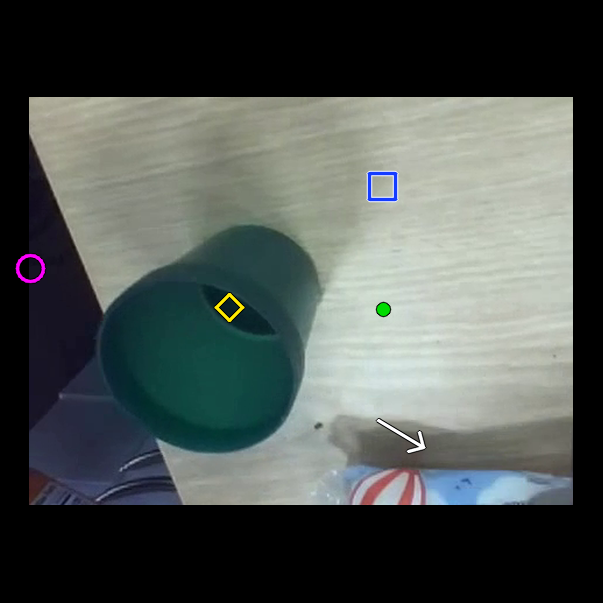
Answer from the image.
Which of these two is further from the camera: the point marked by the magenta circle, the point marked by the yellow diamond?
The point marked by the magenta circle.
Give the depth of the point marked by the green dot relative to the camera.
39.1 centimetres.
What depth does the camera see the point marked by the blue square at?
36.8 centimetres.
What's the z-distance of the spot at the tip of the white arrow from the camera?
41.7 centimetres.
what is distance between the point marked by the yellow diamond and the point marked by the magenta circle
19.3 centimetres.
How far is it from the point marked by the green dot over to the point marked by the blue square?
5.7 centimetres.
